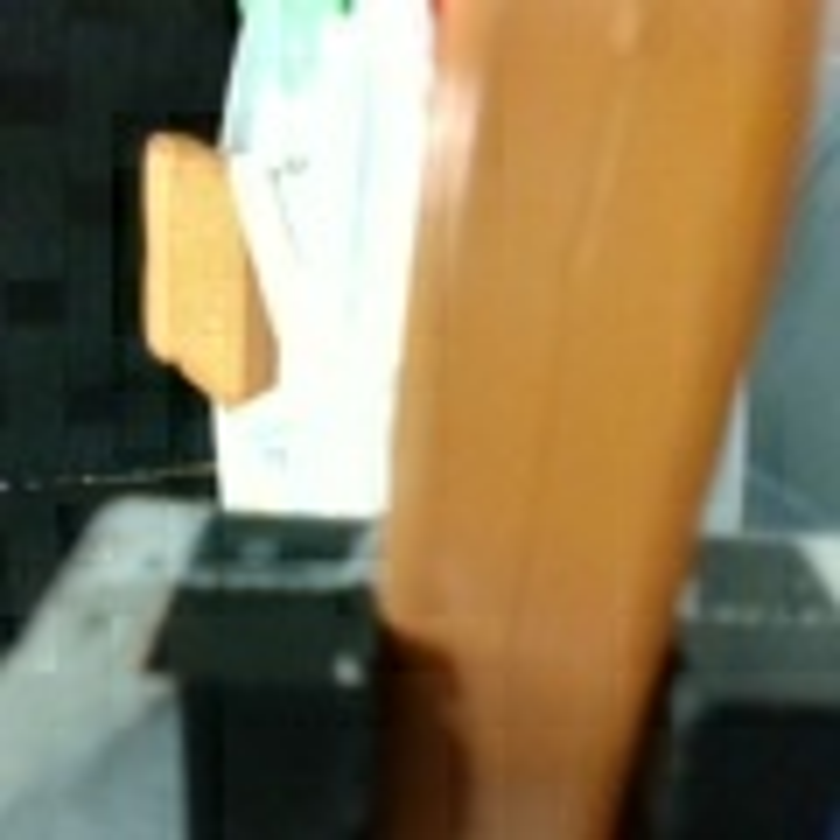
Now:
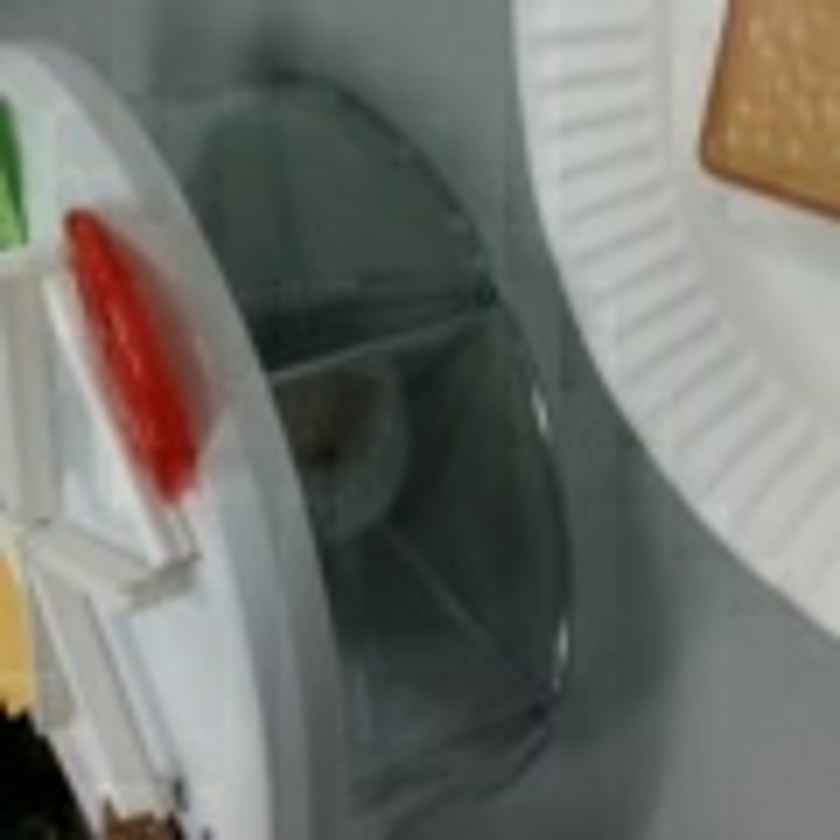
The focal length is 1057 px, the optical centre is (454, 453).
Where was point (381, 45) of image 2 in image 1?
out of view
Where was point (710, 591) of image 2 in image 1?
out of view
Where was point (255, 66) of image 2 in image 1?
out of view
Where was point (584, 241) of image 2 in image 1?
out of view
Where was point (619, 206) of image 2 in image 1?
out of view
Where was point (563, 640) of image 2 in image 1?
out of view
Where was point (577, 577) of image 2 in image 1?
out of view
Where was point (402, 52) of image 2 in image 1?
out of view
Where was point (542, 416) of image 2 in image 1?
out of view
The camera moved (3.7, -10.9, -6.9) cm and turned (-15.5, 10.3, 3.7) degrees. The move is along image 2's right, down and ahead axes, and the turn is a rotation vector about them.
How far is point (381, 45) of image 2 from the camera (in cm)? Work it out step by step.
In image 1: out of view, so can't triangulate
Depth ≈ 29.3 cm
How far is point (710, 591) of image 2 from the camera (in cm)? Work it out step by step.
In image 1: out of view, so can't triangulate
Depth ≈ 24.8 cm
